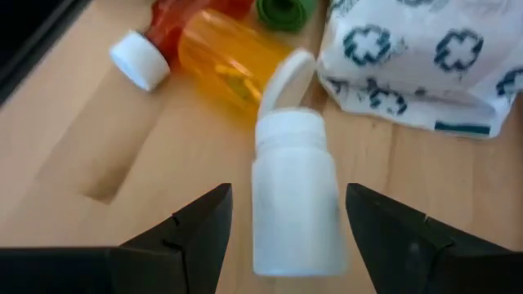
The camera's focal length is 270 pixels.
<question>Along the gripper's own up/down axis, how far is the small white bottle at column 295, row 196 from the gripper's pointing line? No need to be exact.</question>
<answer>3 millimetres down</answer>
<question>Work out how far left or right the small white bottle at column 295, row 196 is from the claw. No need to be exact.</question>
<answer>3 millimetres to the right</answer>
